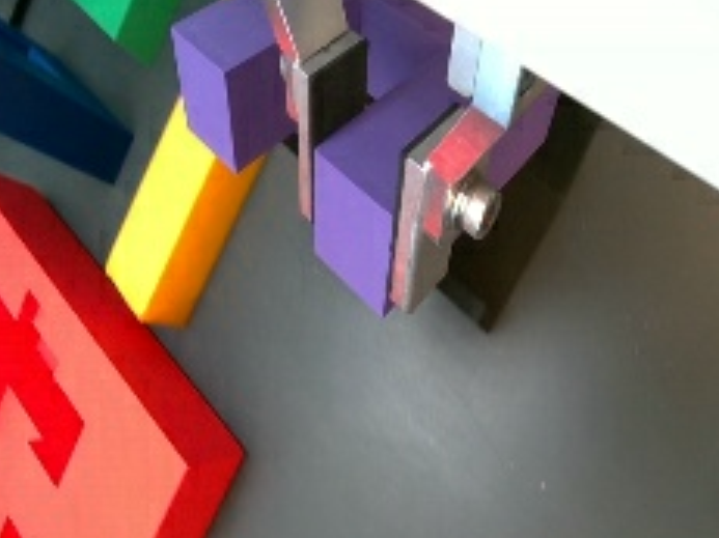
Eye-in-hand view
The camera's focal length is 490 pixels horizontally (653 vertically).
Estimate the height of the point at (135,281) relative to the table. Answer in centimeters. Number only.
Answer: 3.7
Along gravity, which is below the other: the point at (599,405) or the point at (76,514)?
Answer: point at (599,405)
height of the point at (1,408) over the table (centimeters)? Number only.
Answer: 4.4
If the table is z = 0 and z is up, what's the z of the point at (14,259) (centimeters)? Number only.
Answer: 5.5
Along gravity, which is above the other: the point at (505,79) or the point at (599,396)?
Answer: point at (505,79)
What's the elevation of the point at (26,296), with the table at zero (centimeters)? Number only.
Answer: 5.4
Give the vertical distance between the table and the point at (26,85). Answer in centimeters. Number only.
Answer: 7.4
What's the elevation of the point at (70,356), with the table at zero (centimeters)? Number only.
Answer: 5.4
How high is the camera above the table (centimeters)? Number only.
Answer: 24.5
